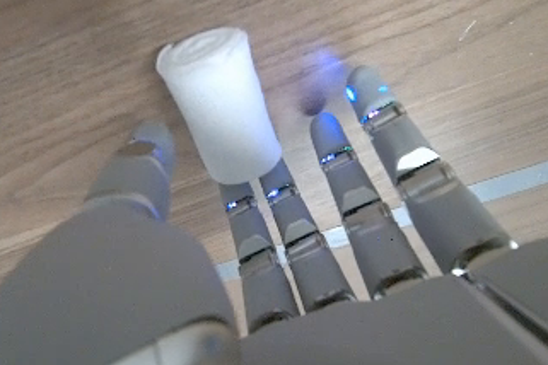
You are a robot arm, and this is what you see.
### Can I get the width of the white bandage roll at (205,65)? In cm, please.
About 3.1 cm

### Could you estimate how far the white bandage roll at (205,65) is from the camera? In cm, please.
About 13.0 cm

